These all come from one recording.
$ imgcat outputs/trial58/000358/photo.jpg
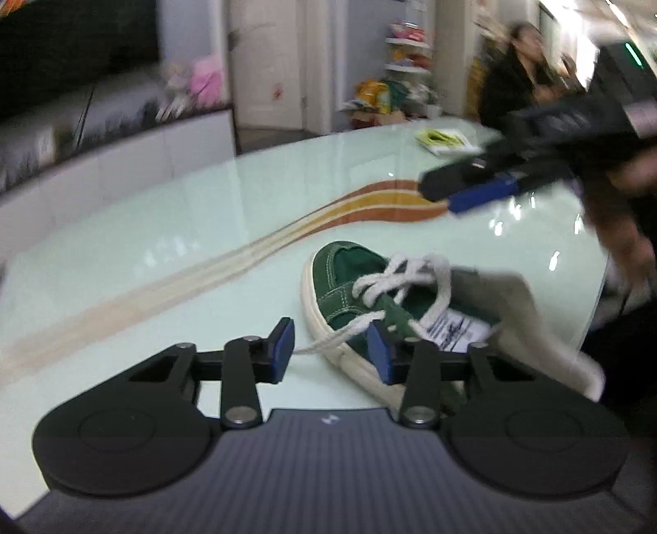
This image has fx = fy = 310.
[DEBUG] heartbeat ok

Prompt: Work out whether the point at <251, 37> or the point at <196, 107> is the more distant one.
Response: point at <251, 37>

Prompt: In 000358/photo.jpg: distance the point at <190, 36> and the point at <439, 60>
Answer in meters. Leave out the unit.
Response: 2.92

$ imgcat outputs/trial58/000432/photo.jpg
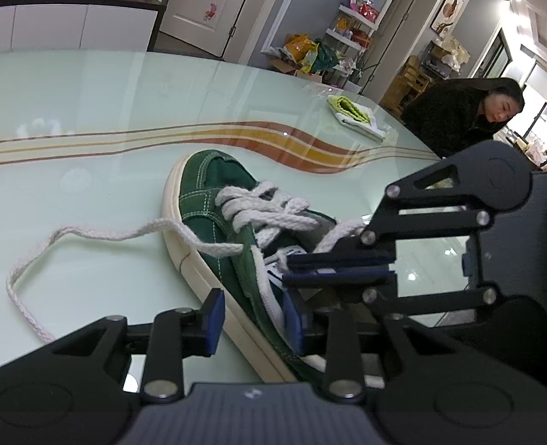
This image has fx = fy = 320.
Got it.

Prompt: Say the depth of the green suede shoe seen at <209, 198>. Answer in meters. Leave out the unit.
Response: 0.23

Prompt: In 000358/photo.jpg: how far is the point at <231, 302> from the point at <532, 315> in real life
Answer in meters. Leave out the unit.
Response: 0.27

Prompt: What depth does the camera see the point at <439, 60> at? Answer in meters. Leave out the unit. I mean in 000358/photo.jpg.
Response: 3.00

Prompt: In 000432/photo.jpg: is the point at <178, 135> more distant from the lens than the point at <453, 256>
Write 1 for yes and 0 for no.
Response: 0

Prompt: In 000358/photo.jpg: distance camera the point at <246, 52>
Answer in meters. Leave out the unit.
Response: 2.31

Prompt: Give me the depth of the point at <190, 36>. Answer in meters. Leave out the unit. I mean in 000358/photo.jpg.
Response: 1.35

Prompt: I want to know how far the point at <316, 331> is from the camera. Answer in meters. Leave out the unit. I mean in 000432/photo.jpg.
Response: 0.10

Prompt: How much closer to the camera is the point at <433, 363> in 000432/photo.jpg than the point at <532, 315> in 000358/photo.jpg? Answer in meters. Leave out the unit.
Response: 0.12

